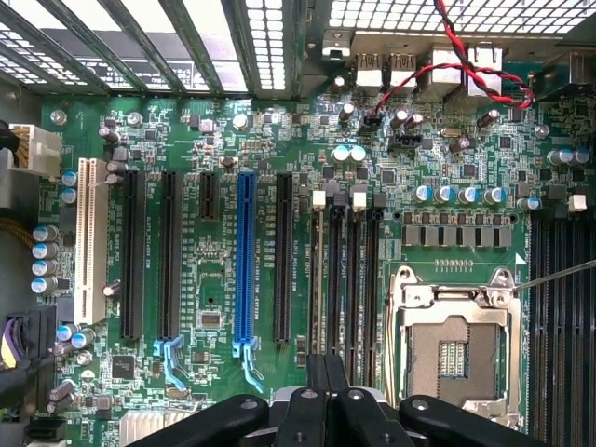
**Question:** Quick one: depth of the green motherboard located at (298, 121)? A rough figure will do. Spell it out.
**Answer:** Two hundred seven millimetres.

**Question:** Depth of the point at (135, 308) from the viewer? A rough figure will do. Spell it out.
**Answer:** One hundred ninety-nine millimetres.

**Question:** From where this photo was taken, how far away is the empty silver processor socket located at (455, 345)? A rough figure will do. Spell it out.
**Answer:** Two hundred five millimetres.

**Question:** What's the camera's distance to the point at (324, 310)? A rough figure will do. Spell it out.
**Answer:** Two hundred five millimetres.

**Question:** Where along the depth axis is the point at (141, 178), counting from the camera? A rough figure will do. Spell it out.
**Answer:** Two hundred millimetres.

